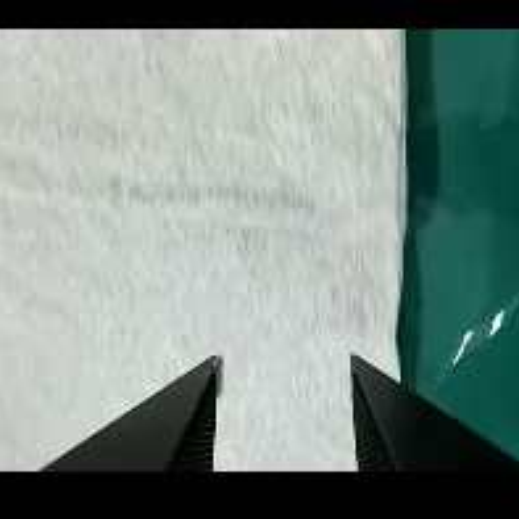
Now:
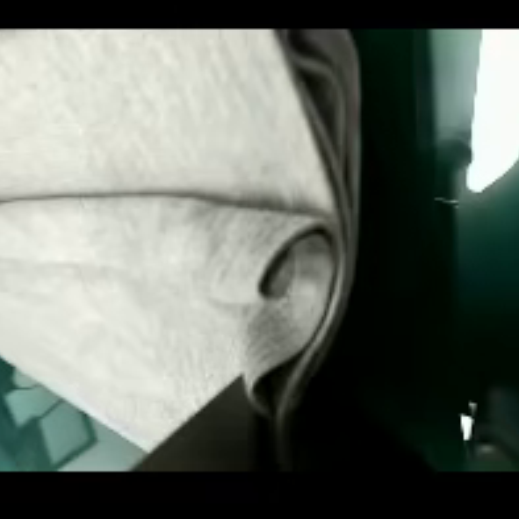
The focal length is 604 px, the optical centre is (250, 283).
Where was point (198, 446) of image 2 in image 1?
on the gripper
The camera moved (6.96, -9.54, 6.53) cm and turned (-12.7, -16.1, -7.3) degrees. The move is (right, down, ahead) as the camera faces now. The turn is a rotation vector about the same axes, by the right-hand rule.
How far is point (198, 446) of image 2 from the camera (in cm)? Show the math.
Match in image 1: it moves with the camera, so can't triangulate
Estimated depth ≈ 11.2 cm
